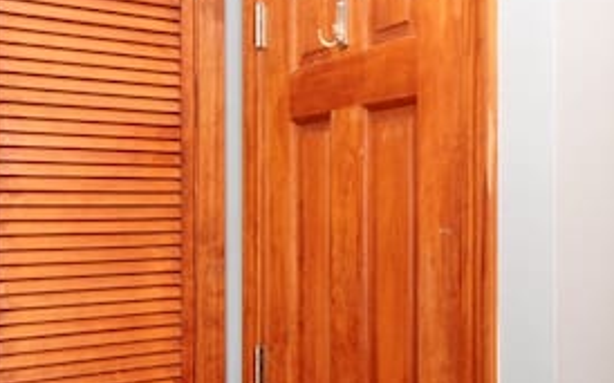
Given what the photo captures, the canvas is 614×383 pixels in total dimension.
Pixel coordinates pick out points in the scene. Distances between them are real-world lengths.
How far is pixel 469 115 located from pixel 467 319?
0.29 metres

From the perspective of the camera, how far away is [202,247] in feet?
5.44

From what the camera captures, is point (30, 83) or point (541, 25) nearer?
point (541, 25)

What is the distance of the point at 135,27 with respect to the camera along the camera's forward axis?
1627mm

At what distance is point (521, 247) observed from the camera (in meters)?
1.05

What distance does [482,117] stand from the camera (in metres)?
1.12

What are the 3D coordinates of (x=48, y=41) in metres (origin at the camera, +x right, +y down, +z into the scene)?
(-0.50, -0.28, 1.53)

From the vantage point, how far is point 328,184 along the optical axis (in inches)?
57.6

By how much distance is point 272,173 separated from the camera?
162 cm

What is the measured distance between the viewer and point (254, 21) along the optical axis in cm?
168

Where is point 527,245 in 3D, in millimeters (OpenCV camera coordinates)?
(294, 74, 1043)

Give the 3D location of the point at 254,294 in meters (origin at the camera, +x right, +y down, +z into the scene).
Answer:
(-0.11, 0.22, 1.64)

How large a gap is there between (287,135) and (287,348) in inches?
16.8

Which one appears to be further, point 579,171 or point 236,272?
point 236,272

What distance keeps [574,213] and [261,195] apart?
2.51 ft

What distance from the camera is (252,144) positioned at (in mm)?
1672

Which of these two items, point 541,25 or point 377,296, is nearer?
point 541,25

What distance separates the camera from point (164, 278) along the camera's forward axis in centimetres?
162

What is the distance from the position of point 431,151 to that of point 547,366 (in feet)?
1.23

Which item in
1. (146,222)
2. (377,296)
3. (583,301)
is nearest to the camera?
(583,301)

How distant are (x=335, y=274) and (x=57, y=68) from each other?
67 cm

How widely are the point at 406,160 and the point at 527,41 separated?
293mm

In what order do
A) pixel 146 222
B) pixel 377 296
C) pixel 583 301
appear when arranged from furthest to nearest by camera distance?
pixel 146 222
pixel 377 296
pixel 583 301
